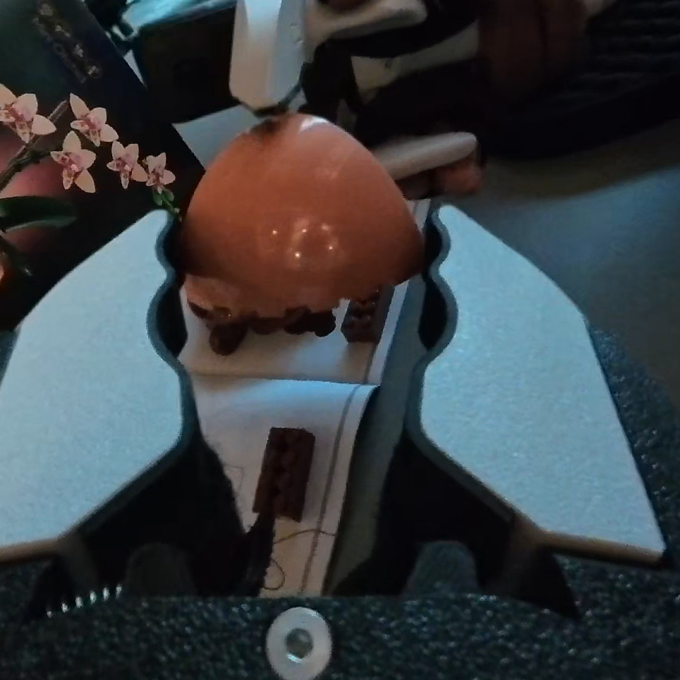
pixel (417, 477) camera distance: 7.7 centimetres
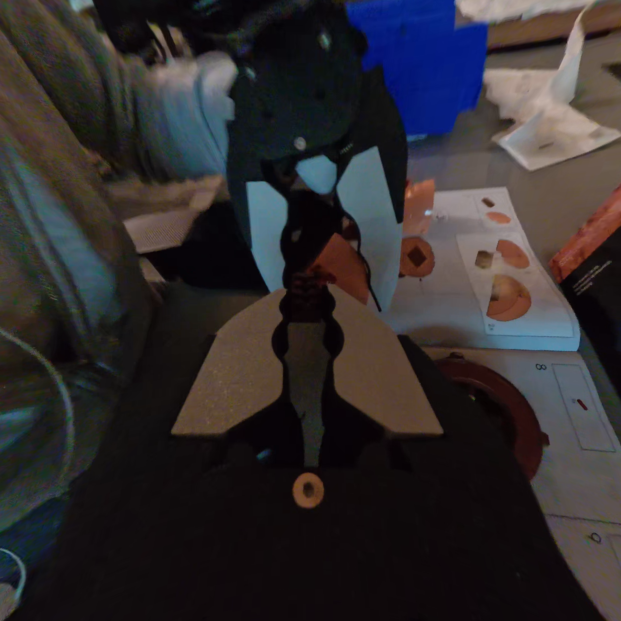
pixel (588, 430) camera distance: 16.5 centimetres
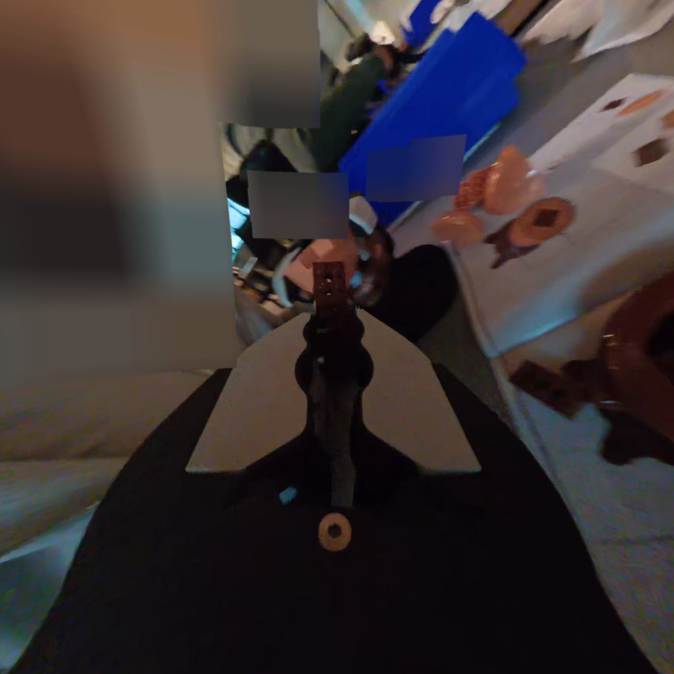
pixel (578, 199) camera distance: 20.1 centimetres
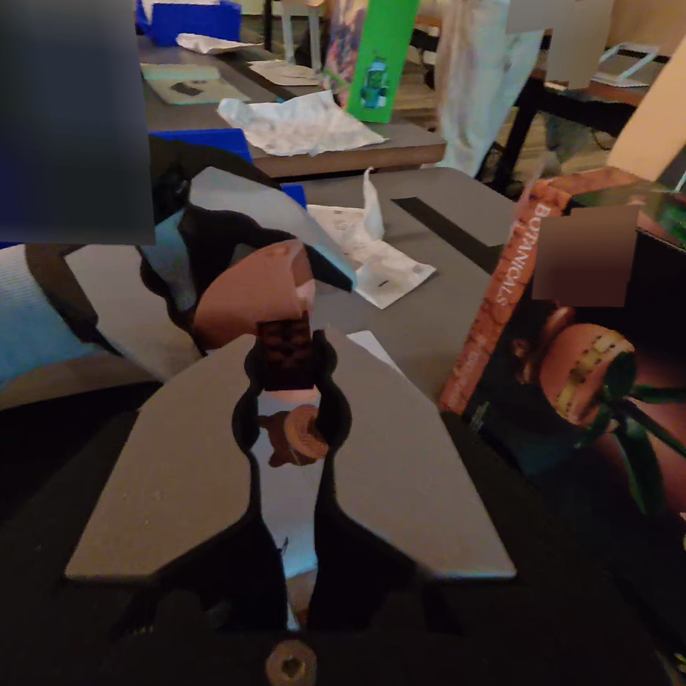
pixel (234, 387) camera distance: 9.8 centimetres
